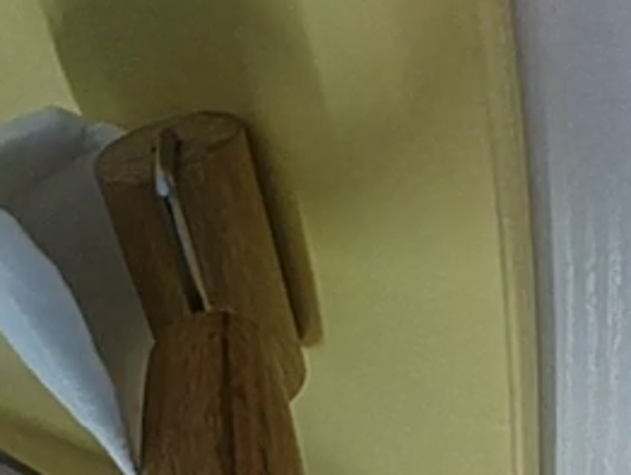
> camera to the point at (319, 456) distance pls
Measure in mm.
211mm
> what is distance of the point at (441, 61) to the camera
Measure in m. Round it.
0.13m
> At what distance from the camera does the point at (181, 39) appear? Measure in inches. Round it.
6in
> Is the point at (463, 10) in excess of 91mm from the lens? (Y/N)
Y
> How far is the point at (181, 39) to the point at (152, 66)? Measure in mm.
12mm
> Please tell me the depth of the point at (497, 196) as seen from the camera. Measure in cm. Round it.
14cm
